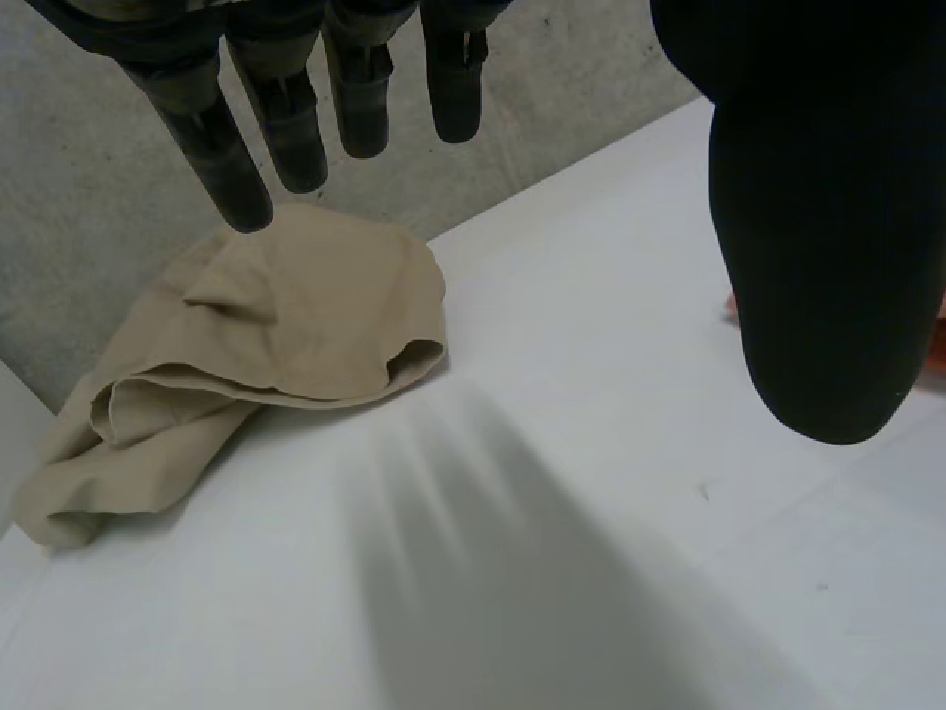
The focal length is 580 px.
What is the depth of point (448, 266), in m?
0.549
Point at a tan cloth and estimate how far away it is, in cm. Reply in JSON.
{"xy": [314, 311], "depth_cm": 43.4}
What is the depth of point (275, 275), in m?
0.430
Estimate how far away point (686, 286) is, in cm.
32.7
